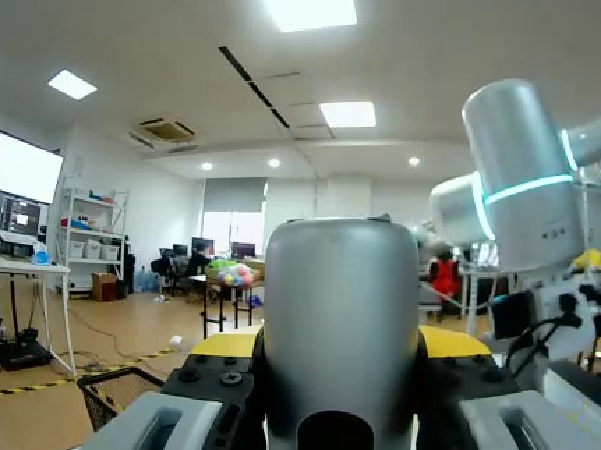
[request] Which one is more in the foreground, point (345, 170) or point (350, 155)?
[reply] point (350, 155)
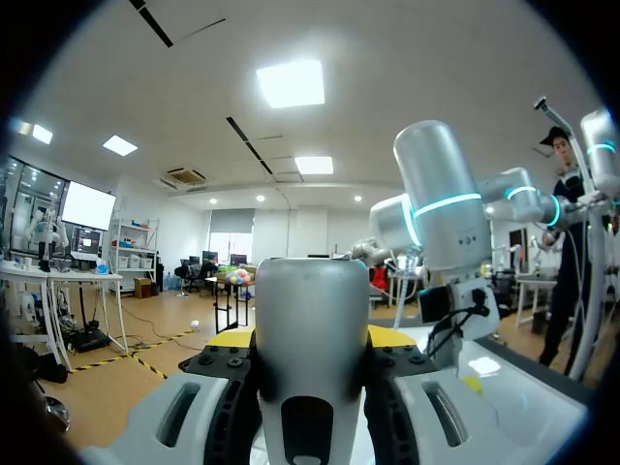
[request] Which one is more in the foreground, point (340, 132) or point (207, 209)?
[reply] point (340, 132)
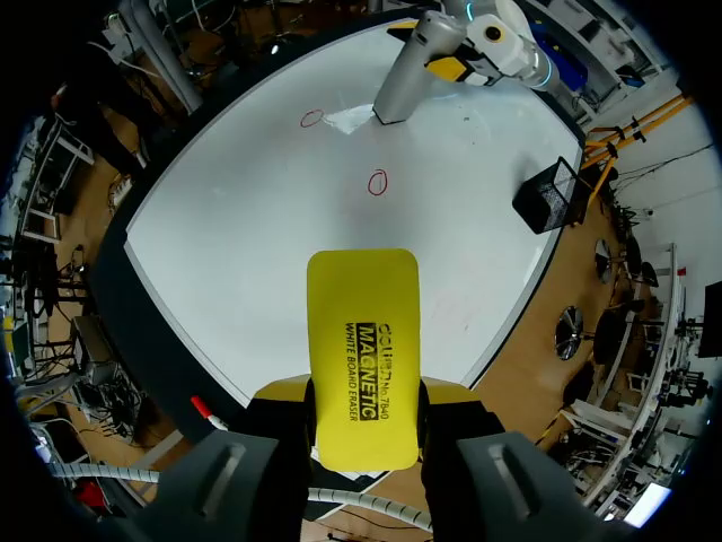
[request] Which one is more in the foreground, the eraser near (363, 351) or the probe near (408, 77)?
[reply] eraser
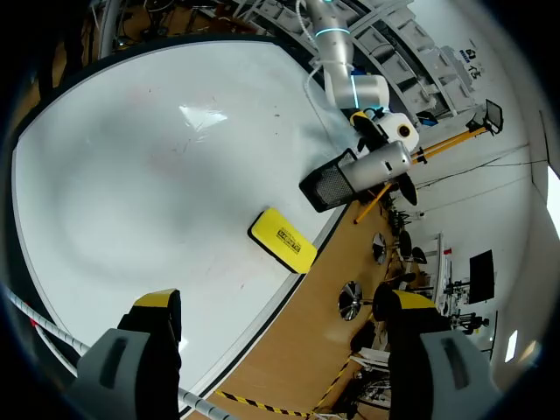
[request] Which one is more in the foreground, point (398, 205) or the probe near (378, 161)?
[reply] probe near (378, 161)
